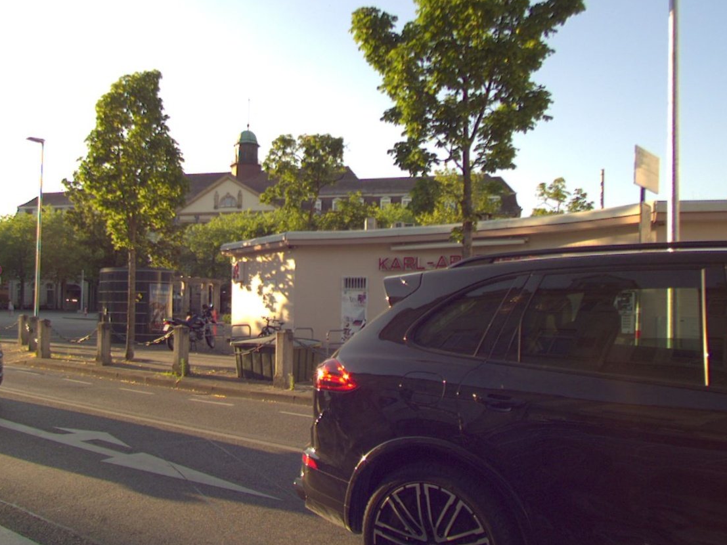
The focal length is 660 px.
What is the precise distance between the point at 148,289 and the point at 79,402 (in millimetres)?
13077

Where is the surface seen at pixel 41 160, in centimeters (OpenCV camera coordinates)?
(-1131, -385, 2166)

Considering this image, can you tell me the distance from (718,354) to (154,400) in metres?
9.58

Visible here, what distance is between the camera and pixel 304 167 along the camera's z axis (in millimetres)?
31158

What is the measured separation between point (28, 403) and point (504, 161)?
27.0 feet

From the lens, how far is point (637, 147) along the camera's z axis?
30.5 feet

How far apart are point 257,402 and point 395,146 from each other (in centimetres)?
490

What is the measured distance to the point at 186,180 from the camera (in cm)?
1676

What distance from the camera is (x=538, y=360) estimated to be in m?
2.87

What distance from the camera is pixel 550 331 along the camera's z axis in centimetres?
329

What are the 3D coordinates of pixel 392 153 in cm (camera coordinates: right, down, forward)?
(44, -196, 1139)

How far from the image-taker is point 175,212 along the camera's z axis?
16777 mm

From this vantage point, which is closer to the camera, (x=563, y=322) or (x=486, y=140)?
(x=563, y=322)

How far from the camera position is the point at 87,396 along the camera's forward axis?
1050cm

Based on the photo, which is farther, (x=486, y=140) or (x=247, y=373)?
(x=247, y=373)

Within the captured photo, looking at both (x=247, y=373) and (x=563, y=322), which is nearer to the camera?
(x=563, y=322)

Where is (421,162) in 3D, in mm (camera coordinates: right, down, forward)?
(889, -1704, 10806)

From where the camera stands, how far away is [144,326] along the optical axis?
2209 centimetres

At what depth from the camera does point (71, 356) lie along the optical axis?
61.0 feet

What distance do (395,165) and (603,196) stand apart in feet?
122

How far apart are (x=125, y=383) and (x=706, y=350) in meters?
12.6

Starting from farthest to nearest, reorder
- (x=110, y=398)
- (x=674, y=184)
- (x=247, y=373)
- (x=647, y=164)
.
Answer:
(x=247, y=373) > (x=110, y=398) > (x=647, y=164) > (x=674, y=184)

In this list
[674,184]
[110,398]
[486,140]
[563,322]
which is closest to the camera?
[563,322]
